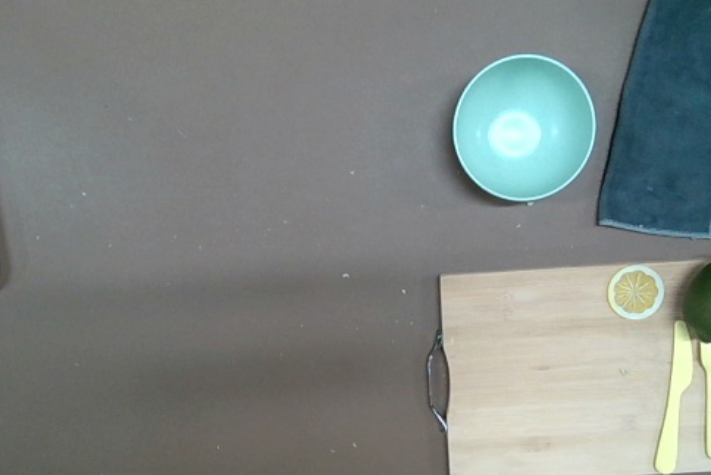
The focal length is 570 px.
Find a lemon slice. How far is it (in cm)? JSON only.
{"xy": [636, 288], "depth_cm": 59.5}
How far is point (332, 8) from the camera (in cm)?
56.7
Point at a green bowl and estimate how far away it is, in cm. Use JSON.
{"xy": [526, 116], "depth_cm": 57.2}
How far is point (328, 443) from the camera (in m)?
0.64
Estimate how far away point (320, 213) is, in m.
0.60
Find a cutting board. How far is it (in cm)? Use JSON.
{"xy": [558, 381], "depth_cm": 61.6}
